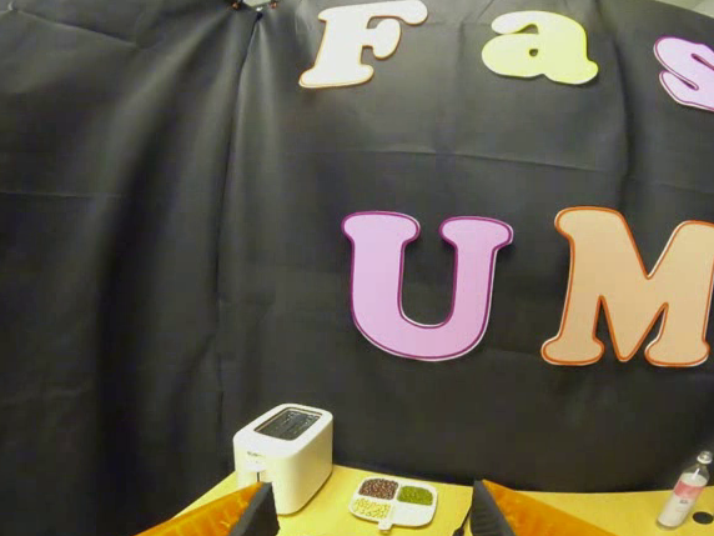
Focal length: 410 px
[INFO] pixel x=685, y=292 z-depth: 51 centimeters
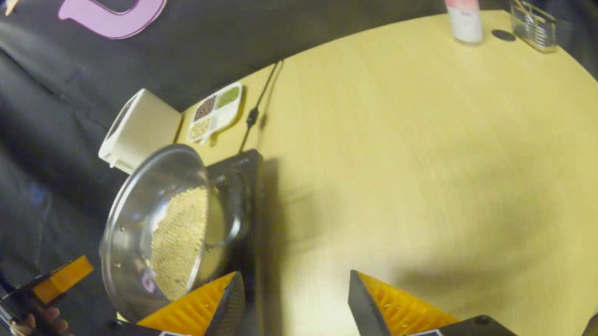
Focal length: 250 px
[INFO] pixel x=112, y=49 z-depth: 40 centimeters
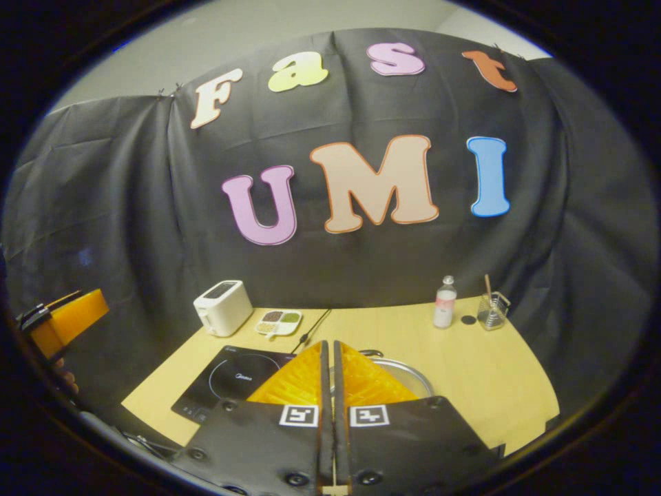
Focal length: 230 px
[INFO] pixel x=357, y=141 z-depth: 62 centimeters
